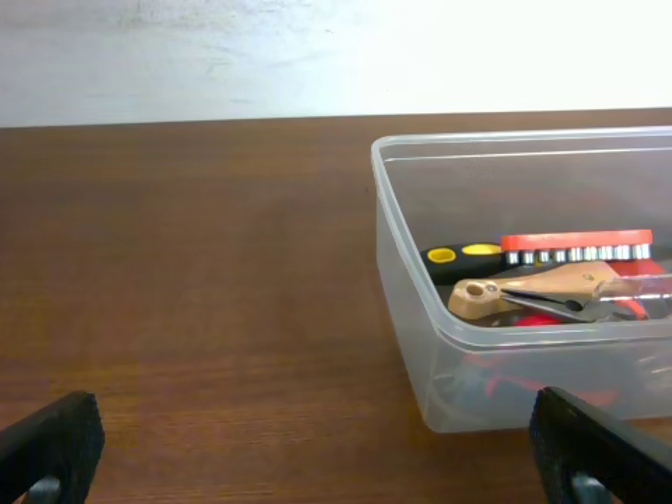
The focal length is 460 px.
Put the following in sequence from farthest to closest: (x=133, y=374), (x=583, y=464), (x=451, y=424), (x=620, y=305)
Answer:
(x=620, y=305), (x=133, y=374), (x=451, y=424), (x=583, y=464)

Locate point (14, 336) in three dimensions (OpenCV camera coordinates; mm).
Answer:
(-223, 59, 305)

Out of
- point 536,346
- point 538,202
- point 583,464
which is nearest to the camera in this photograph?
point 583,464

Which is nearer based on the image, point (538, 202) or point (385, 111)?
point (538, 202)

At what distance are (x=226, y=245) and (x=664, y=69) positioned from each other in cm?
62.3

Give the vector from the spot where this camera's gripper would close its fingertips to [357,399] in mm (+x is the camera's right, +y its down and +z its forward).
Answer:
(17, 54, 176)

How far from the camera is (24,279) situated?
13.73 inches

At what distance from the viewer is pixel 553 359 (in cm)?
20.5

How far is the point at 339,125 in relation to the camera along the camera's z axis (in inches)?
22.73

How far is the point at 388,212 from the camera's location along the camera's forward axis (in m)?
0.265

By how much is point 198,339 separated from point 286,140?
30.9cm

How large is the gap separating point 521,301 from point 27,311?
353 millimetres

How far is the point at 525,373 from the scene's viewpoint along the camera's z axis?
21.3 cm

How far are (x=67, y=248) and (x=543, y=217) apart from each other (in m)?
0.400

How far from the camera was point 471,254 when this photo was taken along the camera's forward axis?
0.344 m

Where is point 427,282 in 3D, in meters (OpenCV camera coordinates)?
(0.043, 0.014, 0.218)

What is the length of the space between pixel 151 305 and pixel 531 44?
0.543m

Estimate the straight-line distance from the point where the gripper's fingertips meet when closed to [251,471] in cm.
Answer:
16.9

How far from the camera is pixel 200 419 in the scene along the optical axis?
26.0cm

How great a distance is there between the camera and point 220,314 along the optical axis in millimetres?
324

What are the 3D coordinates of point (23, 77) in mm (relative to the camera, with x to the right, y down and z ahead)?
(-378, -211, 531)

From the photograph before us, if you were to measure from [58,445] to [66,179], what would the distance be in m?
0.471

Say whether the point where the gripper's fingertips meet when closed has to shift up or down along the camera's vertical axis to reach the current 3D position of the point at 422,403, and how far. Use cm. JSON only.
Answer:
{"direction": "down", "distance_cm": 5.3}

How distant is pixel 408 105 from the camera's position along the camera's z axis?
605mm

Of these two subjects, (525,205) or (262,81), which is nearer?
(525,205)

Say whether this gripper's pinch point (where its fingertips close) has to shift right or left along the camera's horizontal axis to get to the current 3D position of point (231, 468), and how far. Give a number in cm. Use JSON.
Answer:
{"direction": "left", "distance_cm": 5.1}

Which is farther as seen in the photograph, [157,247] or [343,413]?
[157,247]
